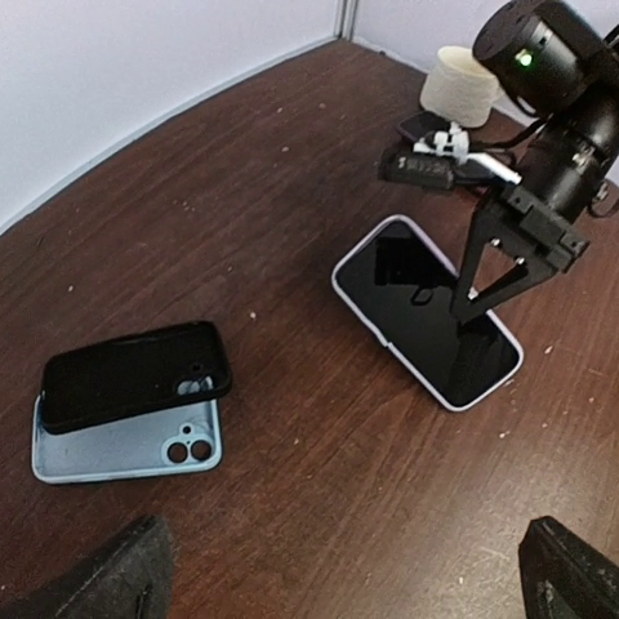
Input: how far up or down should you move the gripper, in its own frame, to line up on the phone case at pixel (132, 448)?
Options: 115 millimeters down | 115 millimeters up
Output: 115 millimeters down
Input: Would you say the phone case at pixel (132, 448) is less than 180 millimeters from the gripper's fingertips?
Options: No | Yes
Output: No
